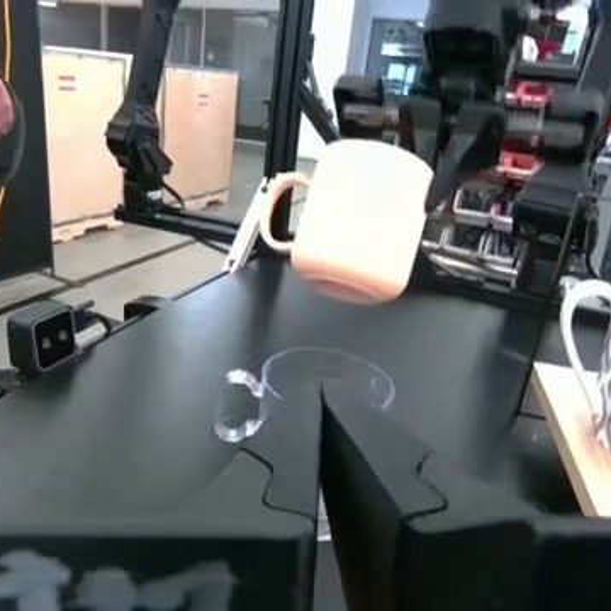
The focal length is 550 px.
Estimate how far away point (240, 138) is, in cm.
384.0
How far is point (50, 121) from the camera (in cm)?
286.7
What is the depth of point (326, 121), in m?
0.714
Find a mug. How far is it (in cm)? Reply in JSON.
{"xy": [358, 218], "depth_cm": 35.5}
